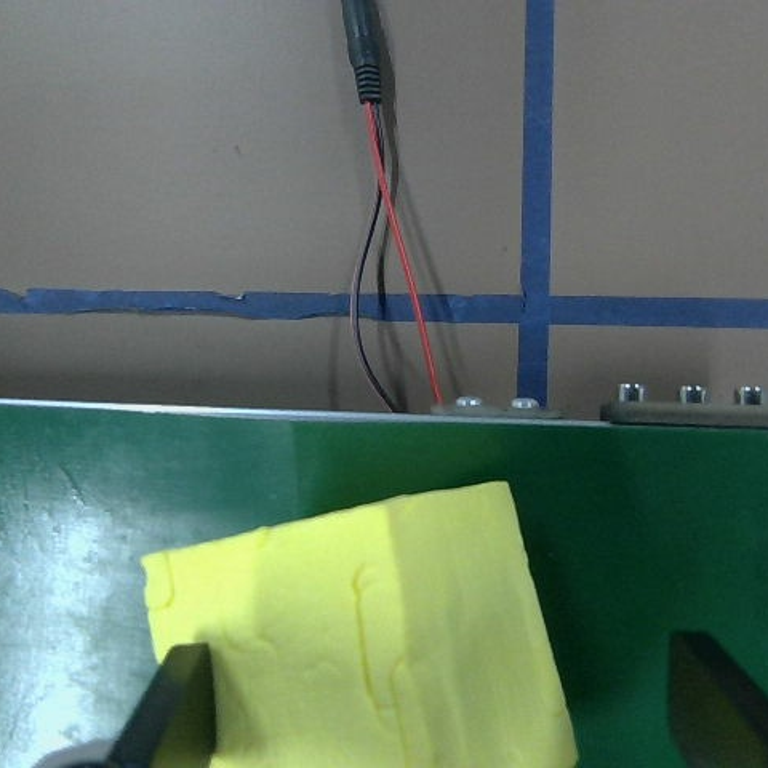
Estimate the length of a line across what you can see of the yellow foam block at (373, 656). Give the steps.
Actual size ≈ 6.7 cm
Endpoints: (216, 693), (542, 618)
Size in the image = √((542 − 216)² + (693 − 618)²) = 335 px
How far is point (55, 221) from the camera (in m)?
0.293
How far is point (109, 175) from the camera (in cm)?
29.0
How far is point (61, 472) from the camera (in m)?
0.209
